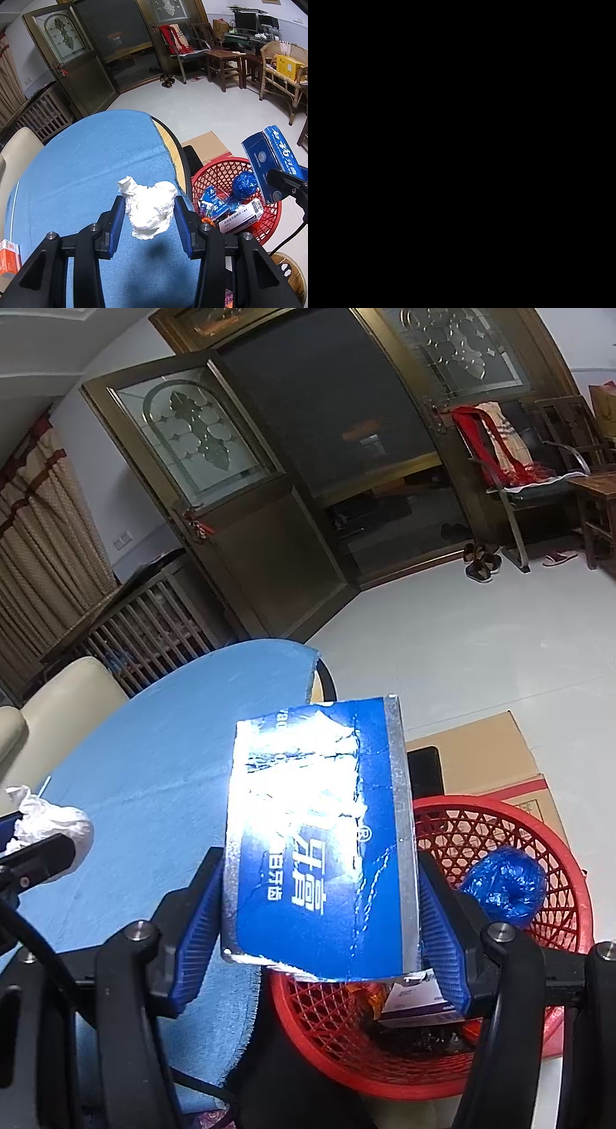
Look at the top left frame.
Prompt: is the blue crumpled ball at (245, 183) behind the point at (166, 110) depth-wise
A) Yes
B) No
Response: B) No

Prompt: Could you check if the crumpled white tissue wad at (148, 209) is closer to the camera than 70 millimetres?
A) Yes
B) No
Response: B) No

Prompt: what depth is the point at (205, 208) at
A) 200 millimetres
B) 341 millimetres
Response: B) 341 millimetres

Prompt: the depth at the blue tablecloth at (91, 165)?
A) 677 millimetres
B) 414 millimetres
Response: B) 414 millimetres

Prompt: Tell me how far it is between the crumpled white tissue wad at (148, 209) and the basket at (209, 173).
A) 34 millimetres
B) 299 millimetres
C) 70 millimetres
D) 145 millimetres
Response: B) 299 millimetres

Prompt: What depth does the camera see the basket at (209, 173) at?
A) 109 millimetres
B) 244 millimetres
C) 163 millimetres
D) 365 millimetres
Response: D) 365 millimetres

